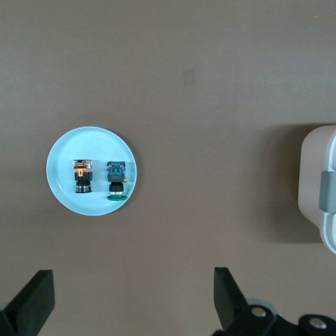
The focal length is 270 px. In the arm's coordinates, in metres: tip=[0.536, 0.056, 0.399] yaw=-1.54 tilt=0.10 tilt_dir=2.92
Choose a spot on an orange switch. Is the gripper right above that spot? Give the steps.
Orange switch: at (82, 175)
Going straight down, the gripper lands at: (152, 164)
Gap right in the picture ≈ -0.137 m
Gap up in the picture ≈ -0.014 m
Picture right, in the arm's axes = (cos(yaw), sin(yaw)) = (cos(-1.54), sin(-1.54)) = (0.031, -1.000)
Picture up, in the arm's axes = (-sin(yaw), cos(yaw)) = (1.000, 0.031)
Move = gap right × picture right + gap up × picture up = -0.137 × (0.031, -1.000) + (-0.014) × (1.000, 0.031) = (-0.018, 0.137) m
New position = tip + move = (0.536, 0.056) + (-0.018, 0.137) = (0.518, 0.193) m
Length of the move = √((-0.018)² + 0.137²) = 0.138 m
Lined up (within 0.02 m)? 0.138 ≥ 0.02, so no
